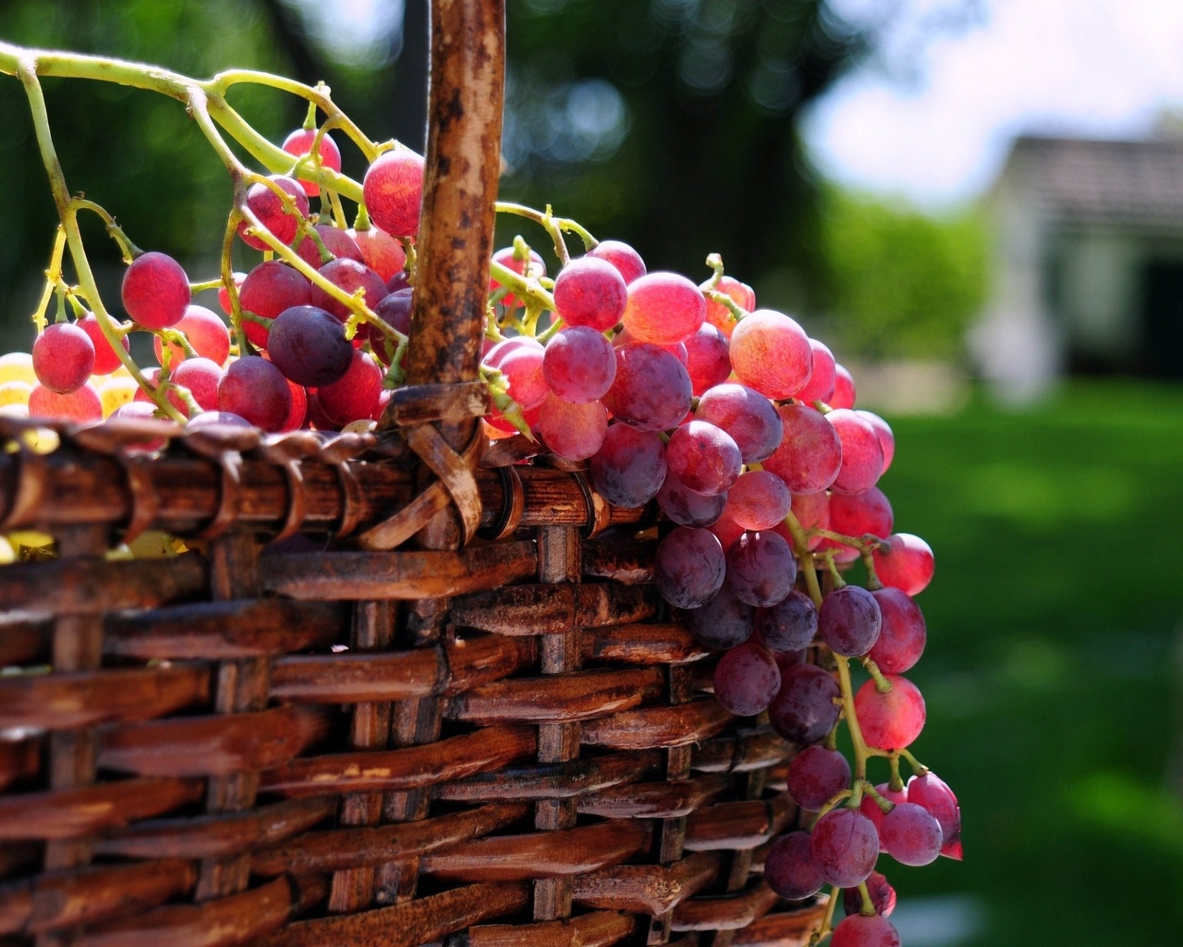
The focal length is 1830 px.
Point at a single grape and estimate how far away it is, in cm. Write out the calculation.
Position in the image: (898, 633)
Edges: (896, 588), (899, 672)
Span in the image = sqrt((899 - 896)**2 + (672 - 588)**2) = 84 px
Actual span ~ 2.1 cm
Depth = focal length * actual span / span in the image = 1830 * 2.1 / 84 = 45.8 cm
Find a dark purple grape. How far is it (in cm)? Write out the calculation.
Position in the image: (805, 705)
Edges: (794, 743), (816, 667)
Span in the image = sqrt((816 - 794)**2 + (743 - 667)**2) = 79 px
Actual span ~ 2.0 cm
Depth = focal length * actual span / span in the image = 1830 * 2.0 / 79 = 46.3 cm
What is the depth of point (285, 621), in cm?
37.9
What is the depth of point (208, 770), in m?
0.369
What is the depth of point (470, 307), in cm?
39.9
